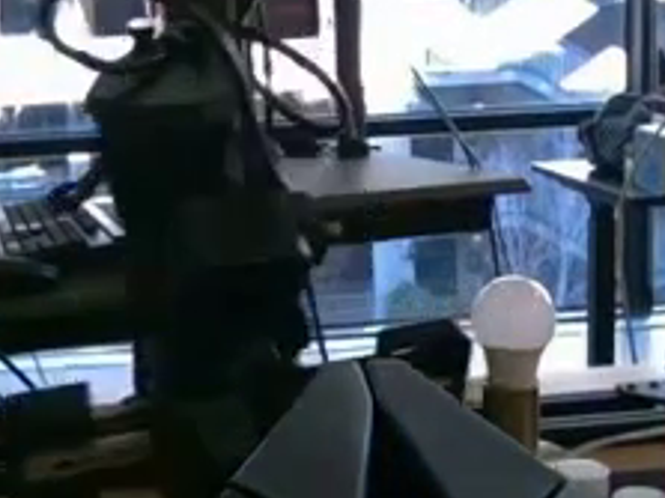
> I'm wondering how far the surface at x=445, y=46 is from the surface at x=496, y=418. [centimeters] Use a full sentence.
From the surface at x=496, y=418 to the surface at x=445, y=46 it is 307.0 centimeters.
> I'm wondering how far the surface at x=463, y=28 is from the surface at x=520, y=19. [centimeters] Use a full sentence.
From the surface at x=520, y=19 to the surface at x=463, y=28 it is 21.5 centimeters.
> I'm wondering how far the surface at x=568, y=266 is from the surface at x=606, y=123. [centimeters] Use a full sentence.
From the surface at x=606, y=123 to the surface at x=568, y=266 it is 96.5 centimeters.
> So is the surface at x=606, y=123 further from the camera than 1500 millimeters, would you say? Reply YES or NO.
YES
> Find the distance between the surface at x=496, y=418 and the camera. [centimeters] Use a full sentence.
The distance from the camera to the surface at x=496, y=418 is 68.4 centimeters.
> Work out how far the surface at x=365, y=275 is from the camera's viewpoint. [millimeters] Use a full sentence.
Relative to the camera, the surface at x=365, y=275 sits at a depth of 3498 millimeters.
